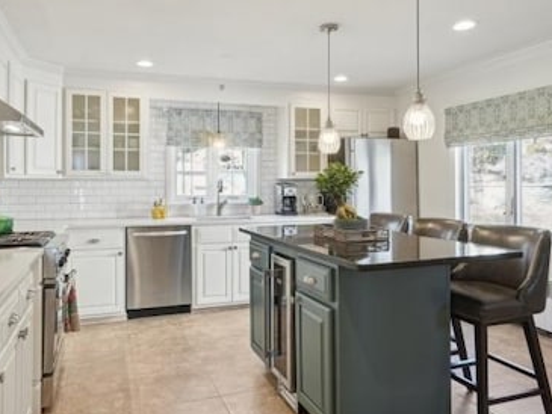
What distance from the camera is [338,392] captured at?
2.10 m

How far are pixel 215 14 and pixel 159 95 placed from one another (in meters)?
1.96

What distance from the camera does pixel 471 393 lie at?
2.89 meters

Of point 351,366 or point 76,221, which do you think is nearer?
point 351,366

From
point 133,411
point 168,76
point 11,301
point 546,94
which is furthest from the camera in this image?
point 168,76

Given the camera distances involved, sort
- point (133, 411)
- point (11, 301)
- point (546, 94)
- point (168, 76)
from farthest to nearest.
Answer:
point (168, 76)
point (546, 94)
point (133, 411)
point (11, 301)

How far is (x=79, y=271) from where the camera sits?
4193mm

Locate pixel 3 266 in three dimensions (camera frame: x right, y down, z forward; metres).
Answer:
(-1.19, 0.26, 1.97)

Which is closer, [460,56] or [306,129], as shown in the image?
[460,56]

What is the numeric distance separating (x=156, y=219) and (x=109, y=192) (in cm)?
68

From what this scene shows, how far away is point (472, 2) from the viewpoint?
2.98 metres

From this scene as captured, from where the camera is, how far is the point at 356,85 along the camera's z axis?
544cm

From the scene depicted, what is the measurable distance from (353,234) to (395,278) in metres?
0.47

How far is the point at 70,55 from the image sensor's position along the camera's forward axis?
4.03m

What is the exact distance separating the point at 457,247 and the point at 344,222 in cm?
60

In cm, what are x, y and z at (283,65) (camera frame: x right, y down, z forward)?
(7, -139, 447)

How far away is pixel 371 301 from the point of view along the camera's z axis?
209 cm

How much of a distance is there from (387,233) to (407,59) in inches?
91.2

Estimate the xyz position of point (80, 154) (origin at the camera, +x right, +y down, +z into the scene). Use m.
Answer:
(-1.98, -0.53, 4.58)

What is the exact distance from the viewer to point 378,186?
207 inches

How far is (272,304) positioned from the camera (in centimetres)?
282

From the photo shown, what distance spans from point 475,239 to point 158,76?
3.54m

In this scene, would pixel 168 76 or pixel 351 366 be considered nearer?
pixel 351 366
